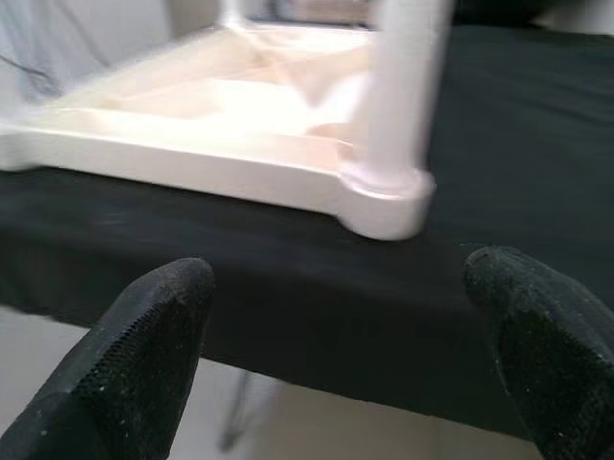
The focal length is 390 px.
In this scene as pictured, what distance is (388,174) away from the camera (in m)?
0.220

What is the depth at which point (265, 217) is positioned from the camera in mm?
271

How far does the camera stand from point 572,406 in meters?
0.064

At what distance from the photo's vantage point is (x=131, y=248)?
0.253 m

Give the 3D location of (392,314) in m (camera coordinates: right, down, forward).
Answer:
(0.045, 0.045, 0.209)

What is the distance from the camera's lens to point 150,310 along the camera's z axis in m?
0.071

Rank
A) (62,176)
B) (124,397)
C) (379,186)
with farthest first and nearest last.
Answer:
1. (62,176)
2. (379,186)
3. (124,397)

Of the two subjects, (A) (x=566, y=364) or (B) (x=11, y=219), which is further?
(B) (x=11, y=219)

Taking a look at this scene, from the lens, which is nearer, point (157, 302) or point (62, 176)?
point (157, 302)

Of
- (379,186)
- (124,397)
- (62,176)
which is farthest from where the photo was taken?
(62,176)

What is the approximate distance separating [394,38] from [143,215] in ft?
0.660

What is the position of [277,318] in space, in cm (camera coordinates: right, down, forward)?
(-1.7, 5.1, 22.8)

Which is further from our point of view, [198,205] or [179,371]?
[198,205]

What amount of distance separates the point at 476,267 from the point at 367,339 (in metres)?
0.130

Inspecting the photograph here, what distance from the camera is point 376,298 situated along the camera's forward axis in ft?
0.707

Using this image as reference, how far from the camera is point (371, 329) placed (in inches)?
8.33

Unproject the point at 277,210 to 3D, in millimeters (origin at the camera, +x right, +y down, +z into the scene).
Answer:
(-21, -14, 277)

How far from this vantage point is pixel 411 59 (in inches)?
7.37

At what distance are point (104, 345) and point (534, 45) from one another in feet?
3.200

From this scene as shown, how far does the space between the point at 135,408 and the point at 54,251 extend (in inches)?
9.63

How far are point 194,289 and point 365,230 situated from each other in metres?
0.161

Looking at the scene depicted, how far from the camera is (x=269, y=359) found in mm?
246

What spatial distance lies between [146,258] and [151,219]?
3.9 centimetres
